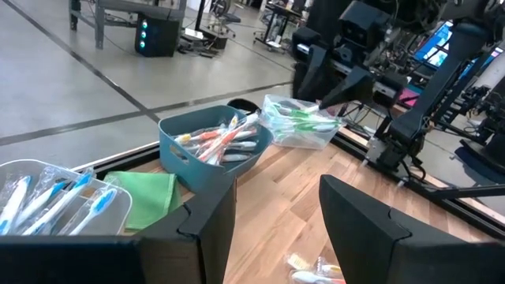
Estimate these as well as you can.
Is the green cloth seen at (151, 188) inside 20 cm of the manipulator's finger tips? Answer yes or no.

No

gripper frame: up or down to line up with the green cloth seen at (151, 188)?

down

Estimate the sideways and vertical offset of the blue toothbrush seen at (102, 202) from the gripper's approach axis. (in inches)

6.6 left, then 3.6 down

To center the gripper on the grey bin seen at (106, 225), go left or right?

left

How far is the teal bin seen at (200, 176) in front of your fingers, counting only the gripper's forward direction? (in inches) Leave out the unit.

10.3

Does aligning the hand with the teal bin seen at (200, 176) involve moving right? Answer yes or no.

No

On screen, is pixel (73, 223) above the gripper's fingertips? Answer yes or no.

No

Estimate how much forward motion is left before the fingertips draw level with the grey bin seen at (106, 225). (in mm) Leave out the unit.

120

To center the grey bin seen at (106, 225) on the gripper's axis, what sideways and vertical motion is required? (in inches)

6.4 left, then 4.4 down

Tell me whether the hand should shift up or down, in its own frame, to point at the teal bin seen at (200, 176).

down

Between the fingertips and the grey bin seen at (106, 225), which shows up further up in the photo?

The fingertips

